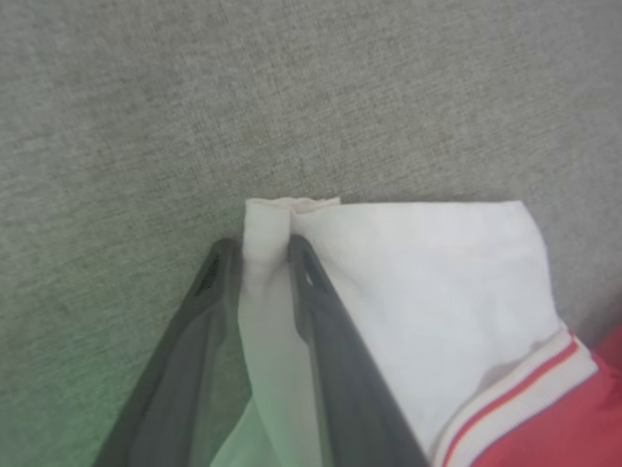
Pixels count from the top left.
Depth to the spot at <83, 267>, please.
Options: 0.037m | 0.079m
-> 0.079m
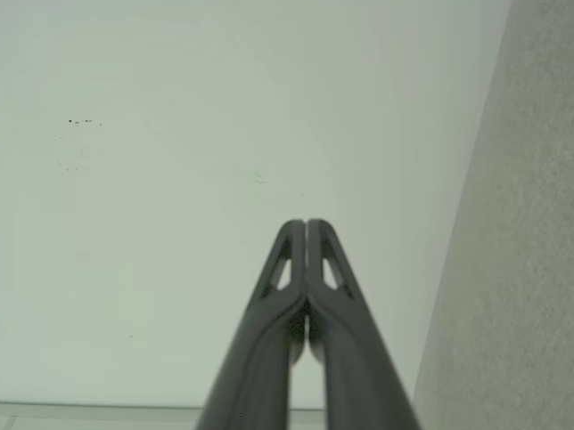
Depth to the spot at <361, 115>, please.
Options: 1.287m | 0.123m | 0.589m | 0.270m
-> 0.589m
